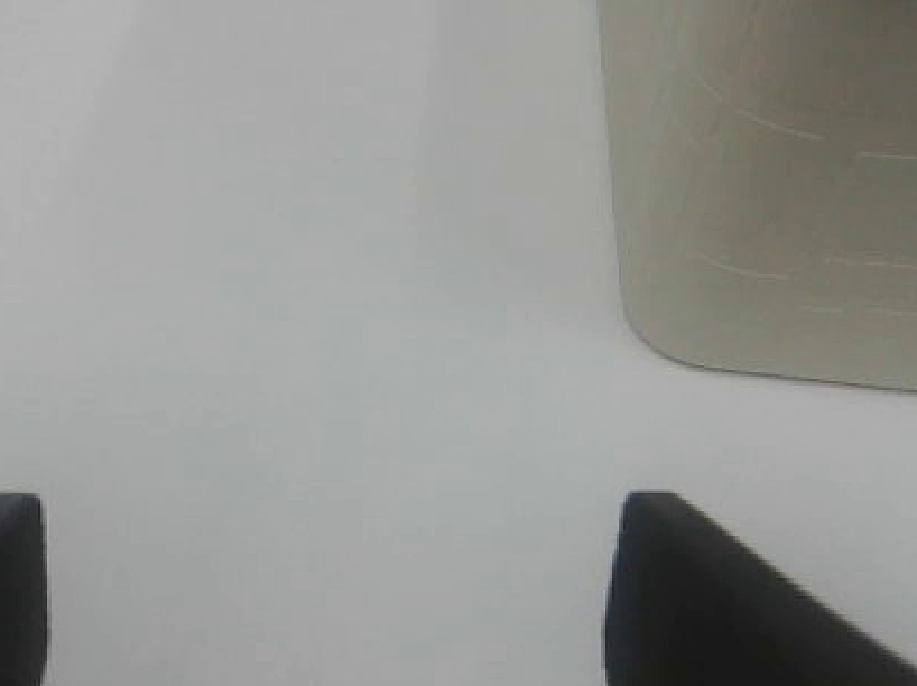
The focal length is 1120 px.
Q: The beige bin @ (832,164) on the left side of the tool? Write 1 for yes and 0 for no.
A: 0
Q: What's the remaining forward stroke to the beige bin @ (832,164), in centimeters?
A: 23.7 centimeters
